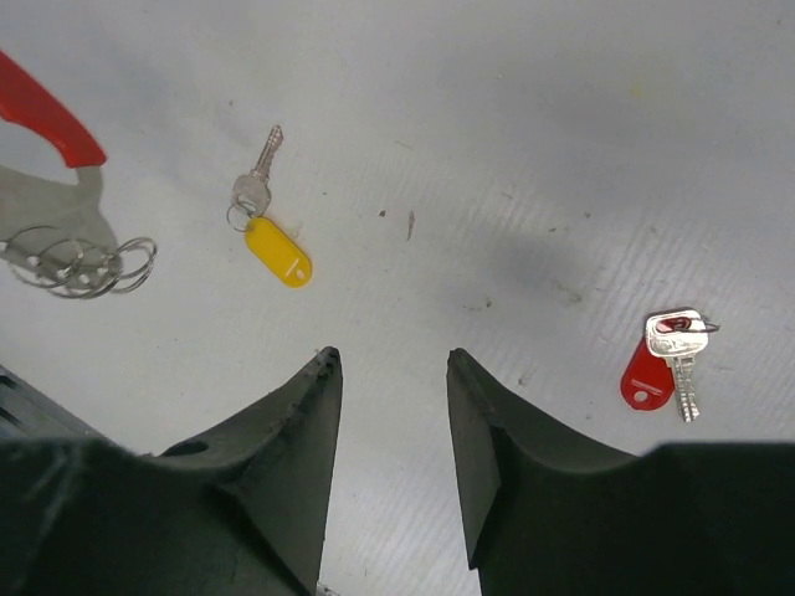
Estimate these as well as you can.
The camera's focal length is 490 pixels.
To get to the spot where the small silver key @ (677, 347) is, the yellow-tagged key @ (268, 242) should go, by the camera's axes, 20.1 centimeters to the right, 5.4 centimeters down and 5.4 centimeters back.
To get the red-tagged key @ (647, 384) to the position of the small silver key @ (677, 347), move it in camera terms 1.0 centimeters to the right, 1.8 centimeters up and 0.7 centimeters back.
